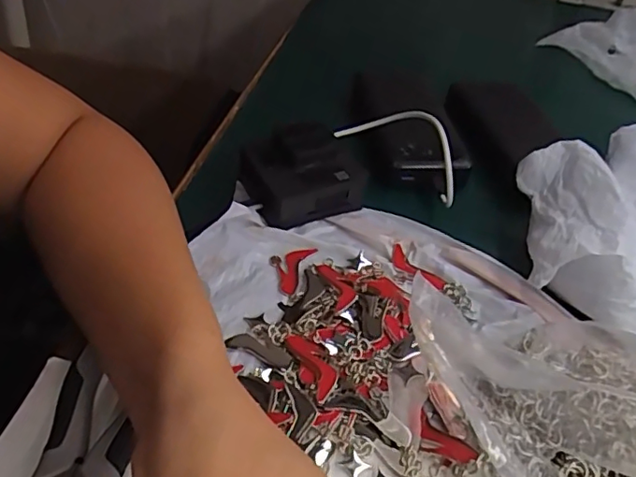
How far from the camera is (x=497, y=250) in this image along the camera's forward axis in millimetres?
394

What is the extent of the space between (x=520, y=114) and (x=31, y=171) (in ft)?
1.36

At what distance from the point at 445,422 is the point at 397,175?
8.23 inches

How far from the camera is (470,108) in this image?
540 mm

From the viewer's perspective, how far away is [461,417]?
310 millimetres

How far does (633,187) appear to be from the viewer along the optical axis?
0.41 metres

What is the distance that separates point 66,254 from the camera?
299 millimetres

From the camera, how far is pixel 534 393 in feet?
0.98

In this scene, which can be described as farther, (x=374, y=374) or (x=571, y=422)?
(x=374, y=374)

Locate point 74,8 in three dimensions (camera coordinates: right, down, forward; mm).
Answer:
(-544, -512, 1246)

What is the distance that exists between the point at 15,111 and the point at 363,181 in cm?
23.2

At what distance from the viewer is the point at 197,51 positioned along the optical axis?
116.9 centimetres

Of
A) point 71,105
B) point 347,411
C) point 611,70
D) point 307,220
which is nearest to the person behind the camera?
point 347,411

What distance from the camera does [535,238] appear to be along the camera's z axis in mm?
375

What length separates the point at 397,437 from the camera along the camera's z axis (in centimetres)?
29.9

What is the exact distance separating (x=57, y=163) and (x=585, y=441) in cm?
31.3

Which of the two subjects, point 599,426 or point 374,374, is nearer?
point 599,426

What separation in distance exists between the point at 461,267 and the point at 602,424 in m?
0.14

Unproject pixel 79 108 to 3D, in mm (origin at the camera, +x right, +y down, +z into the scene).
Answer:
(-145, -79, 341)

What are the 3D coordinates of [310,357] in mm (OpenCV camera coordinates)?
(-4, 69, 325)

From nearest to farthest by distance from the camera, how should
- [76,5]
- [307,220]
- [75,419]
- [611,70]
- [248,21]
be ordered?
[75,419], [307,220], [611,70], [248,21], [76,5]

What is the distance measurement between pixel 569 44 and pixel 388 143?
0.34 meters

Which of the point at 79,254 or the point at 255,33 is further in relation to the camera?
the point at 255,33
